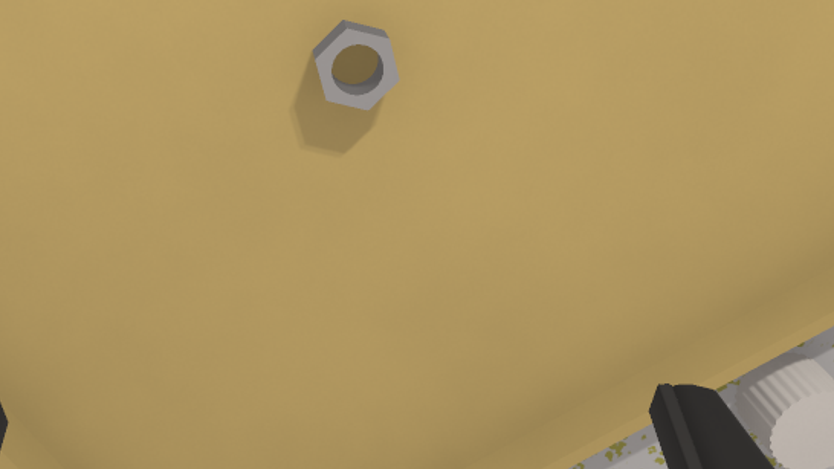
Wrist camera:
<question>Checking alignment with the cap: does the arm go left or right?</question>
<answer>Right.</answer>
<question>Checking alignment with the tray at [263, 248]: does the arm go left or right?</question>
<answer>Left.</answer>
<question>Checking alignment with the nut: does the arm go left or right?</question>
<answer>Right.</answer>
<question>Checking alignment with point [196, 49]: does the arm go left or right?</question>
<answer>Left.</answer>
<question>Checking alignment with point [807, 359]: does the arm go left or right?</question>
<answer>Right.</answer>
